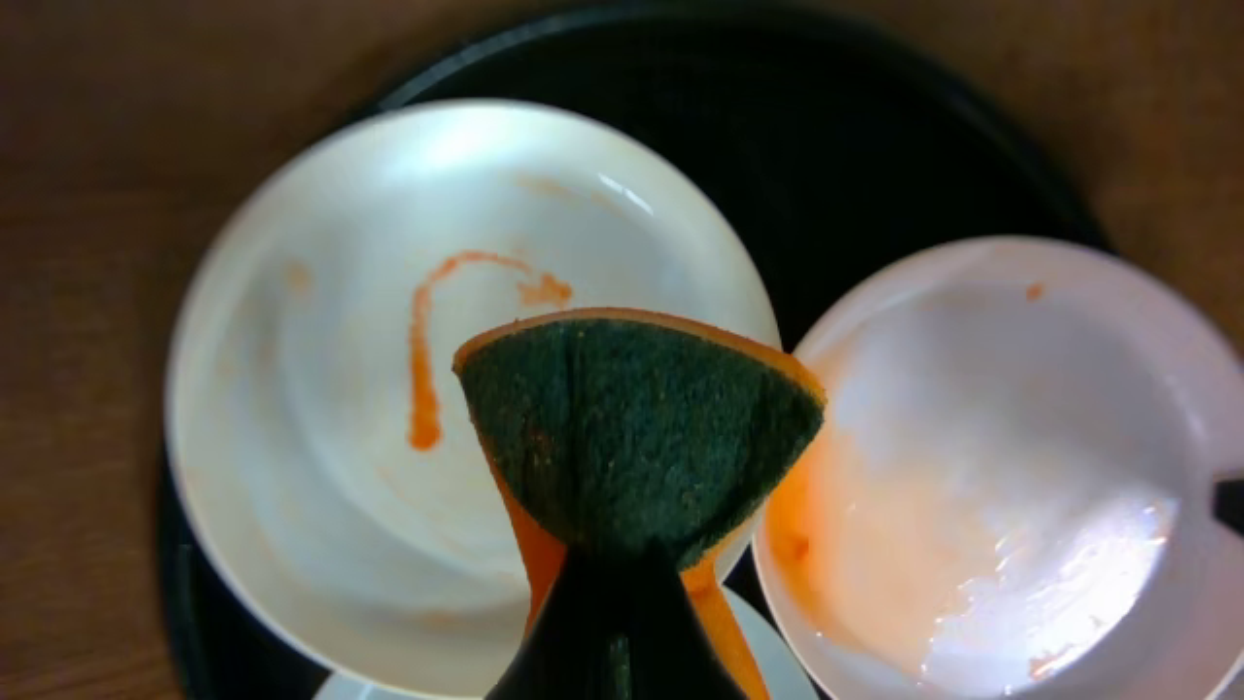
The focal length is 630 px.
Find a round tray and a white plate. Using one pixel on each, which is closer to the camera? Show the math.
Round tray: at (858, 164), depth ≈ 25.2 cm
White plate: at (352, 525), depth ≈ 19.4 cm
Compare the depths: 19.4 < 25.2
Closer: white plate
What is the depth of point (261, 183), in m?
0.228
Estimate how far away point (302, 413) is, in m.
0.197
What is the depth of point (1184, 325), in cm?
23.4
